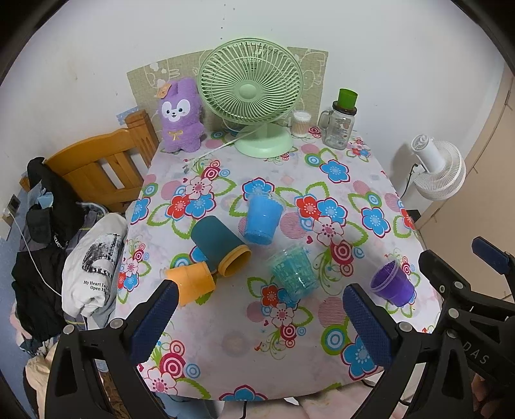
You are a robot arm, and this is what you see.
width of the blue cup at (263, 216)? No need to be exact. Tell me briefly.
6 centimeters or so.
How much length does the blue cup at (263, 216) have? No need to be exact. Tell me briefly.
Best guess, 9 centimeters.
Checking: how far is the blue cup at (263, 216) from the orange cup at (193, 279)? No need to be exact. Tell me briefly.
About 16 centimeters.
Camera-to-blue cup at (263, 216) range? No need to be exact. Tell me briefly.
Depth: 35 centimeters.
